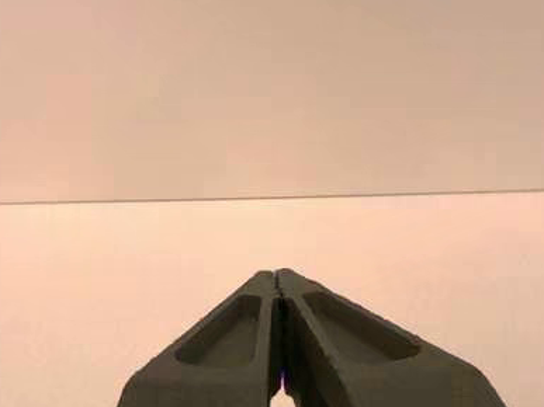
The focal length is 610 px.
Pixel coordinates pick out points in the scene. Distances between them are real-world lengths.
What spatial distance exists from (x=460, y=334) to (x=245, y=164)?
0.956 ft

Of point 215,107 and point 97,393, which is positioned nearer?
point 97,393

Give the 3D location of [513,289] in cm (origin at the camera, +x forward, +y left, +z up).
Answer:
(63.8, -24.6, -8.8)

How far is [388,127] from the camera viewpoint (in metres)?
0.69

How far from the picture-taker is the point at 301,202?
72.3 cm

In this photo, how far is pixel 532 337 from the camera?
0.59 meters

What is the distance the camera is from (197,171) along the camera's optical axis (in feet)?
2.30

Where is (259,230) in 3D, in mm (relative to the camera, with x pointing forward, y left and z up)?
(687, 15, -30)

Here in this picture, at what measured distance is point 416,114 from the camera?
680 mm

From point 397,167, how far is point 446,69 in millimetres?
130

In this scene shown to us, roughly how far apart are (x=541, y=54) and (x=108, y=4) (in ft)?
1.47

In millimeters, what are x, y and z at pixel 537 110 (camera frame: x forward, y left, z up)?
(692, -295, 105)

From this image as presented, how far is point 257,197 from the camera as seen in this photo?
731 millimetres

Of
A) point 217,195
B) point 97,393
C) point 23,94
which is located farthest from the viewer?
point 217,195

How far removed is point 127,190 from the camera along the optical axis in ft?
2.33

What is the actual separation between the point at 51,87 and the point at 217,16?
0.19 metres

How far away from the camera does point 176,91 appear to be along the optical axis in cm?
63.6

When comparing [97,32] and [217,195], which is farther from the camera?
[217,195]

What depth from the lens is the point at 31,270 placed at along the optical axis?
0.64 m

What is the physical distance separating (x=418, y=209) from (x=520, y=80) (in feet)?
0.59

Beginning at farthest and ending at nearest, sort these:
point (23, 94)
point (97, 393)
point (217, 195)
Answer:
point (217, 195)
point (23, 94)
point (97, 393)

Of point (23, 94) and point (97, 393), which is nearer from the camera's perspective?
point (97, 393)

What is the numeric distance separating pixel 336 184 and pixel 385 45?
0.18 meters
